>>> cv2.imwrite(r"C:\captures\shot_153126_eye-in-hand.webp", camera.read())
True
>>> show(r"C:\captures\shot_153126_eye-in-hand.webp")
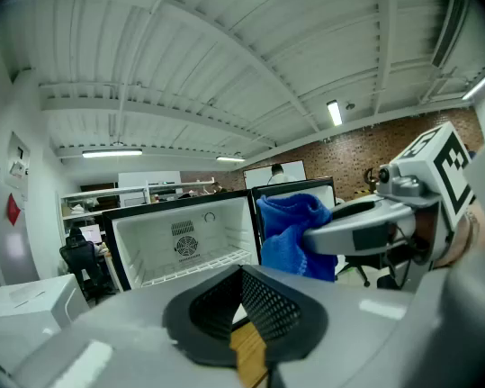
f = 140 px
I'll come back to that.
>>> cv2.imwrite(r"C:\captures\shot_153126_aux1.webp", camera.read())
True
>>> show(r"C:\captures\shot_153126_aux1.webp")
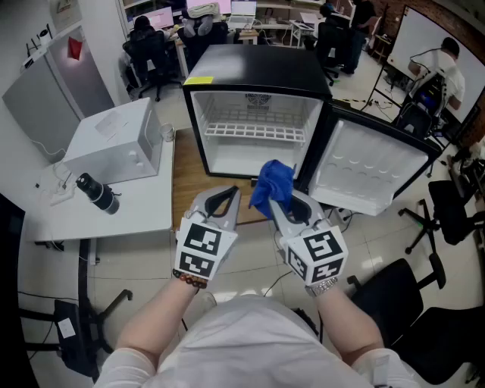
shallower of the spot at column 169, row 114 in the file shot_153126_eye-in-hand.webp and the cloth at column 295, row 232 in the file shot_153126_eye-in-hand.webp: cloth at column 295, row 232 in the file shot_153126_eye-in-hand.webp
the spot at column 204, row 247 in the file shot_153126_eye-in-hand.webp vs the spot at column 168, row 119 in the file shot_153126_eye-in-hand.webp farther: spot at column 168, row 119 in the file shot_153126_eye-in-hand.webp
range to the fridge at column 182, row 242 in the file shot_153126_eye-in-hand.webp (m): 0.5
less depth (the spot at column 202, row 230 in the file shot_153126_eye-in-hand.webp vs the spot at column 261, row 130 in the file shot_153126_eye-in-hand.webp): spot at column 202, row 230 in the file shot_153126_eye-in-hand.webp
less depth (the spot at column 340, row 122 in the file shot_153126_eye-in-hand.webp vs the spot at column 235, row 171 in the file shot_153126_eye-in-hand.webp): spot at column 340, row 122 in the file shot_153126_eye-in-hand.webp
